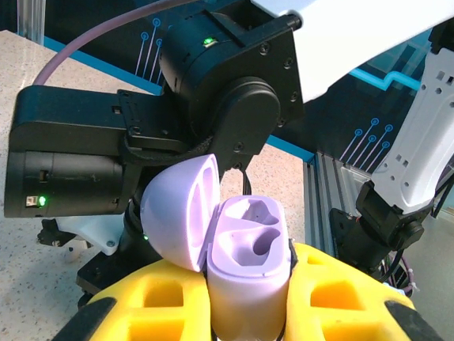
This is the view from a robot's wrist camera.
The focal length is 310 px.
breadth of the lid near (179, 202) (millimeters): 21
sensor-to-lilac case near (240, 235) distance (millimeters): 84
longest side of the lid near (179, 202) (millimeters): 29
